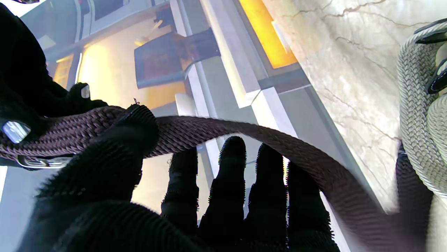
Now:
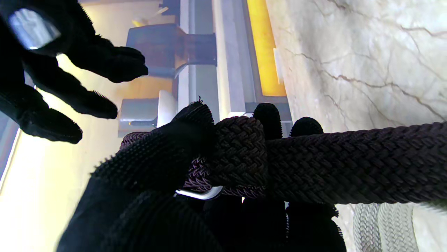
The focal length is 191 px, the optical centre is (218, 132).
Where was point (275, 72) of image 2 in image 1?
[280, 43]
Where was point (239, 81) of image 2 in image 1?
[246, 63]
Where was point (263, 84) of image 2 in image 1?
[271, 58]
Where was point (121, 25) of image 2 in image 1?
[126, 49]
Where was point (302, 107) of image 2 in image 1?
[317, 65]
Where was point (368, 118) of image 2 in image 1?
[387, 36]
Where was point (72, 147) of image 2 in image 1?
hidden
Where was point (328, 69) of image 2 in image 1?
[331, 10]
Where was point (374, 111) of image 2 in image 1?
[391, 26]
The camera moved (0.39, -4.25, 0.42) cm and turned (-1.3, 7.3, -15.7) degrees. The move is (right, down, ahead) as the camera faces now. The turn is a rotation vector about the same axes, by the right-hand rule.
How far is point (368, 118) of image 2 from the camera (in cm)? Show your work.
In image 1: (387, 36)
Lens distortion: small
With the camera's turn undone = (387, 36) rotated by (1.3, -7.3, 15.7) degrees = (367, 82)
Parallax in y = 82 - 118 = -36 px
Pixels from centre = 82 - 132 = -50 px
Depth = (focal length × move down - pixels from centre × move ahead) / parallax = (191 × (-4.25) - (-50) × 0.42) / (-36) = (-811.75 - (-21)) / (-36) = -790.75 / (-36) = 22.0 cm
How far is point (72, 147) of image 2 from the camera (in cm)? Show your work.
In image 1: hidden, so can't triangulate
Estimated depth ≈ 41.8 cm
